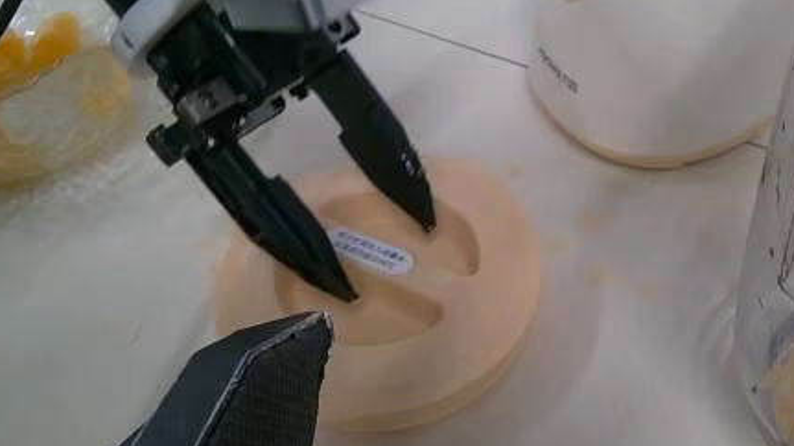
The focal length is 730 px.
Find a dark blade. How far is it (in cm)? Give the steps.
Pixel: (376, 142)
Endpoints: (324, 66), (435, 225)
Apparent span = sqrt((435 - 324)**2 + (225 - 66)**2) = 194 px
Actual span ~ 7.8 cm
Distance from the camera = focal length * actual span / apparent span = 730 * 7.8 / 194 = 29.4 cm
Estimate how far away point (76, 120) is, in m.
0.364
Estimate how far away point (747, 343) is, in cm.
27.2
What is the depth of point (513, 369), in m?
0.276
